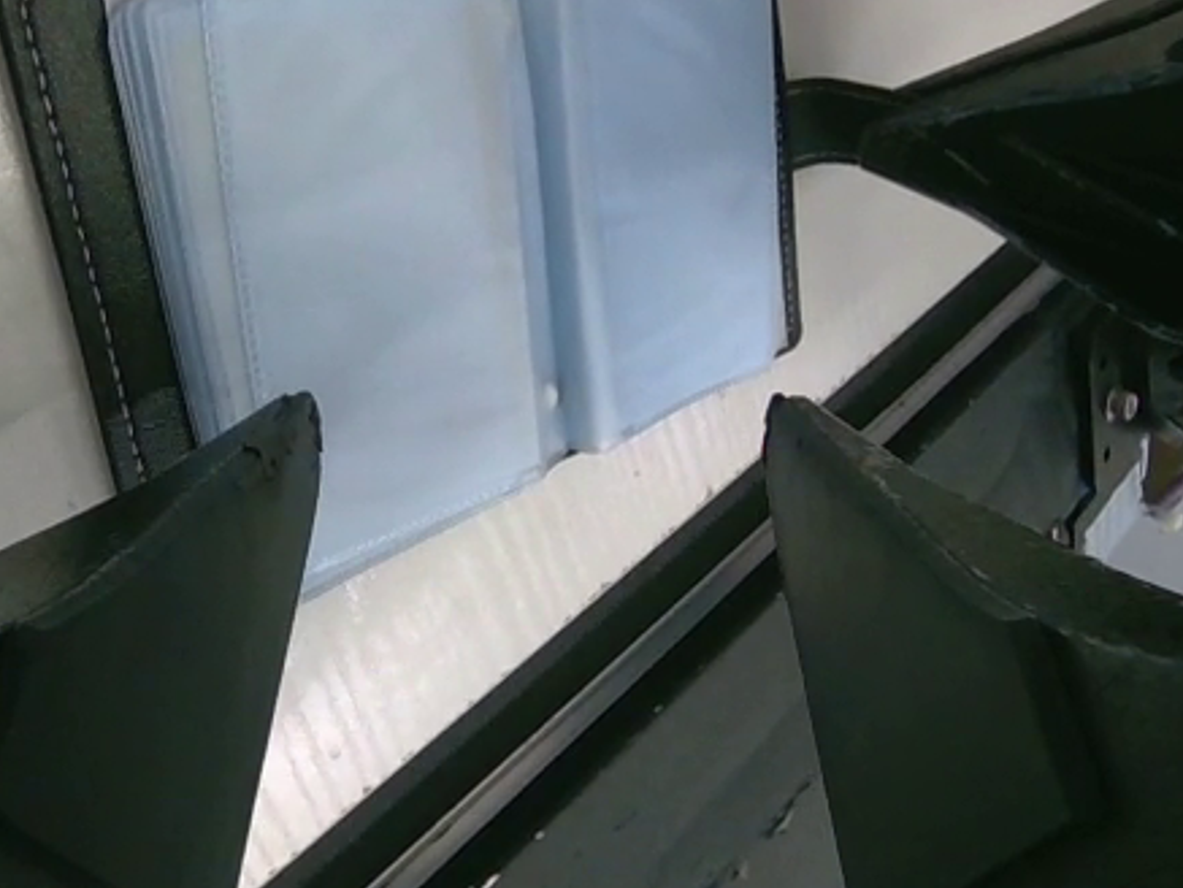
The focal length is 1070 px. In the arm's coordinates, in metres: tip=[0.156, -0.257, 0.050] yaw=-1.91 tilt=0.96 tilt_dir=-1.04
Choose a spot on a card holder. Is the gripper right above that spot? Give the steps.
Card holder: at (402, 209)
Where the gripper would land: (381, 364)
Offset right in the picture ≈ 0.004 m
Offset up in the picture ≈ 0.026 m
Picture right, in the arm's axes = (cos(yaw), sin(yaw)) = (cos(-1.91), sin(-1.91)) = (-0.333, -0.943)
Picture up, in the arm's axes = (-sin(yaw), cos(yaw)) = (0.943, -0.333)
Move = offset right × picture right + offset up × picture up = 0.004 × (-0.333, -0.943) + 0.026 × (0.943, -0.333) = (0.023, -0.012) m
Target = tip + move = (0.156, -0.257) + (0.023, -0.012) = (0.179, -0.269) m
Length of the move = √(0.023² + (-0.012)²) = 0.026 m
Lined up (within 0.02 m)? 0.026 ≥ 0.02, so no
